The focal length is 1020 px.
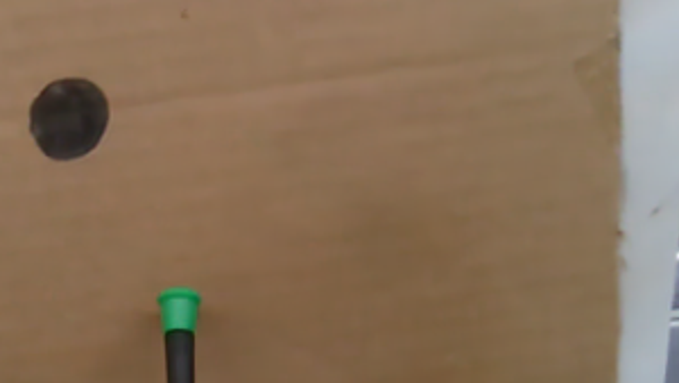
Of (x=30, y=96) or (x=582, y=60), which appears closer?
(x=30, y=96)

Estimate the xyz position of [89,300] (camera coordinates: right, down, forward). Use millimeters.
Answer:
(-71, 31, 286)

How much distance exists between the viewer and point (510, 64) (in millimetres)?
300

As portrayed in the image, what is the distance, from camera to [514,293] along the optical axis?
31.8 cm

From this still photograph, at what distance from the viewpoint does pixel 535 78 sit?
30.3 centimetres

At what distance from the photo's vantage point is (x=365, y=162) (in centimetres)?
29.6

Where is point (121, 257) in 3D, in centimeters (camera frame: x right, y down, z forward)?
(-6.2, 1.8, 28.5)

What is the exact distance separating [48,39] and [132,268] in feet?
0.222

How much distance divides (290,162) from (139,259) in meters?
0.051

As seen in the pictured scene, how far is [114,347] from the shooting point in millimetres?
291

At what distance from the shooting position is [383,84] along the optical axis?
0.293 metres

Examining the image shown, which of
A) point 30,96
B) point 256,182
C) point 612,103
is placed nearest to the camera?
point 30,96

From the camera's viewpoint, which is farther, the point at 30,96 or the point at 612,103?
the point at 612,103

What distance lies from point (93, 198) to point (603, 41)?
0.494 ft

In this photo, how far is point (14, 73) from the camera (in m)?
0.267

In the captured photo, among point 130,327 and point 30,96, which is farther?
point 130,327

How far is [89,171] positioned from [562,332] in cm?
15.3

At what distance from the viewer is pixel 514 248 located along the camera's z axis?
0.314m

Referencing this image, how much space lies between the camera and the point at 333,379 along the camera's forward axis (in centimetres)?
31.0

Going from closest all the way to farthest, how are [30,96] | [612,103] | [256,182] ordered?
[30,96]
[256,182]
[612,103]

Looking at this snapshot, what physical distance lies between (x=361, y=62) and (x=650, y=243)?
11.1 cm

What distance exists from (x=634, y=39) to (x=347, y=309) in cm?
11.3

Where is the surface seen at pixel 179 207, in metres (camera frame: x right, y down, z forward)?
(-0.045, 0.004, 0.286)
